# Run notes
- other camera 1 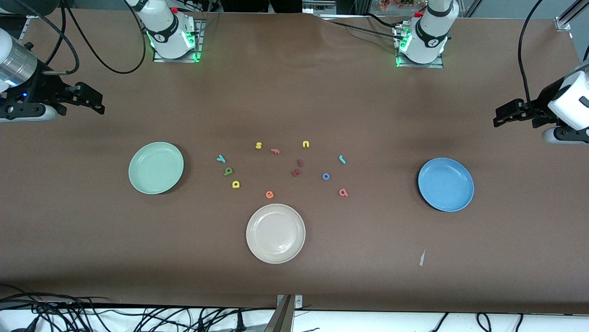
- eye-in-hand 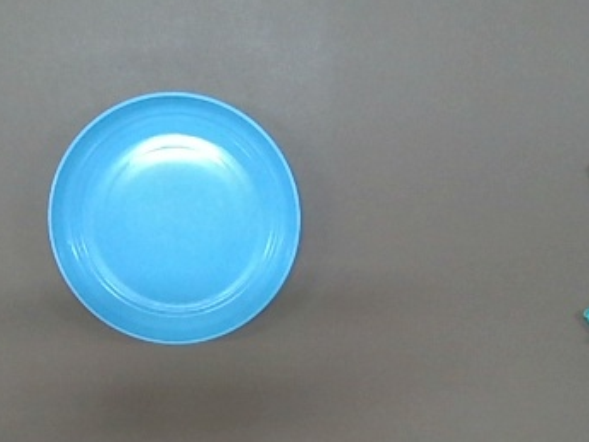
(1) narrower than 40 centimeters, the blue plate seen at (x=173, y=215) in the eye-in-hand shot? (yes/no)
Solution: Yes
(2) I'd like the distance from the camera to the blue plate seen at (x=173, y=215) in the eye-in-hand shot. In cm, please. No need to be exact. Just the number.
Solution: 54
